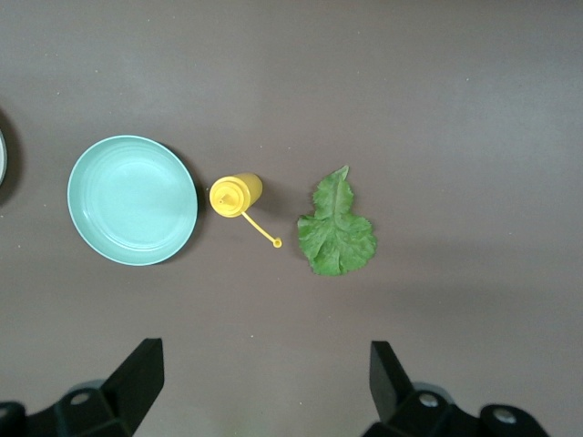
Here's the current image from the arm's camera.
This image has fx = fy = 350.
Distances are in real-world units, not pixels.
Between the spot at (29, 202) and the spot at (191, 395), the distance is 0.422 m.
The distance from the camera to the spot at (281, 72) is 0.512 m.
The spot at (341, 321) and the spot at (381, 367) are 0.472 m apart.
In camera coordinates, the spot at (84, 16) has a depth of 0.506 m.
